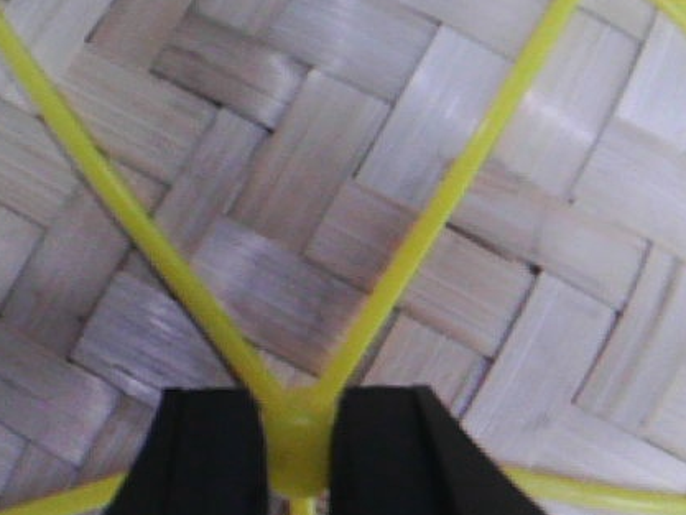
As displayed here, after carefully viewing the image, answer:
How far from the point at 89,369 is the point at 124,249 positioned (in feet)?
0.07

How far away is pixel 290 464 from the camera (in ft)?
0.40

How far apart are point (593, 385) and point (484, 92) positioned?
5.0cm

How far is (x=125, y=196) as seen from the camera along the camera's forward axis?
12.9 cm

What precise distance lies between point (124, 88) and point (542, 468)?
0.09 m

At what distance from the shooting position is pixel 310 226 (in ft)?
0.42

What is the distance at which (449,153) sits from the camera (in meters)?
0.13

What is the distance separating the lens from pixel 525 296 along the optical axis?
13.1 centimetres

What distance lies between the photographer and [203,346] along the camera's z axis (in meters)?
0.13

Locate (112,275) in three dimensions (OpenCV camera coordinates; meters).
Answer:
(-0.037, 0.003, 0.128)

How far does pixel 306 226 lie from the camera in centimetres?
12.9

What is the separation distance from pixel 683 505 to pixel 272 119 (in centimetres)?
9.0

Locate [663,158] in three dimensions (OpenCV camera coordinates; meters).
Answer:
(0.053, -0.016, 0.138)

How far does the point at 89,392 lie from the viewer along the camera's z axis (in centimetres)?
12.7

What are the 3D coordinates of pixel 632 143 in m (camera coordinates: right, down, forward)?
(0.048, -0.019, 0.138)

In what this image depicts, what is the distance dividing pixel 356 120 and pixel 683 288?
0.195 ft

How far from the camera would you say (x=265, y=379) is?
0.12 meters

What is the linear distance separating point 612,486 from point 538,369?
22mm
